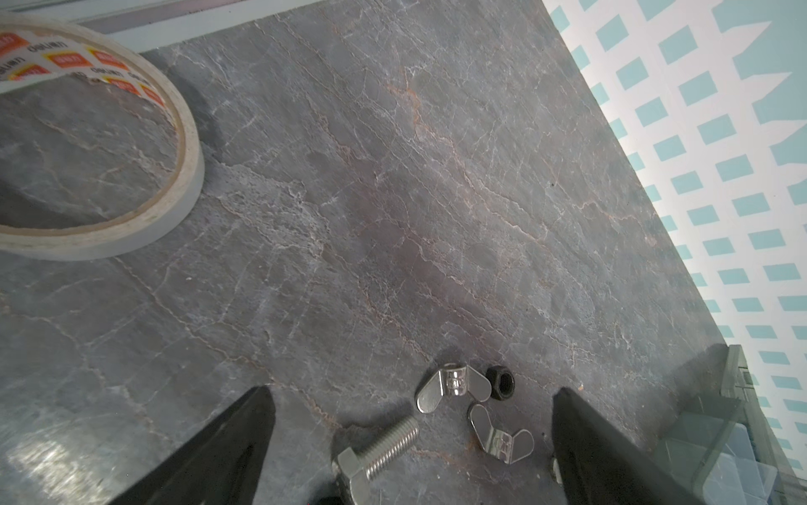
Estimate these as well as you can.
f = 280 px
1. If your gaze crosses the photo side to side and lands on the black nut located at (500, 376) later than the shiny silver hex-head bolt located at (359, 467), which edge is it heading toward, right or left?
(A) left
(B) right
B
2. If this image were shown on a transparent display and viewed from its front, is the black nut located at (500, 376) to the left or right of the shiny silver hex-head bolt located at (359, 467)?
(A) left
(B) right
B
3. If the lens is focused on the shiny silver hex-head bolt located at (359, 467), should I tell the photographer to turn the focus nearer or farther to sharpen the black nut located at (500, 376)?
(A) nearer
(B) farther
B
